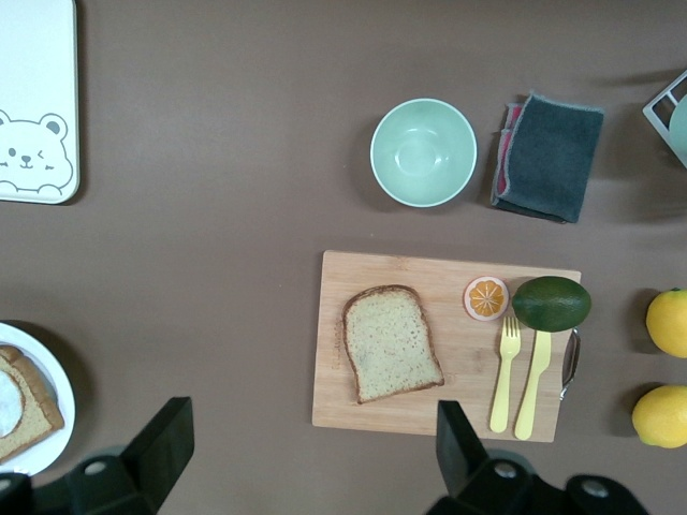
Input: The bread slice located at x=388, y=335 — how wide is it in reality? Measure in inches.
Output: I'd say 4.3 inches.
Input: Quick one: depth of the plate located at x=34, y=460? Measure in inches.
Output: Depth: 21.9 inches.
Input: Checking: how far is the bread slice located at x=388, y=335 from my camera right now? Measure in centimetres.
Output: Roughly 52.0 centimetres.
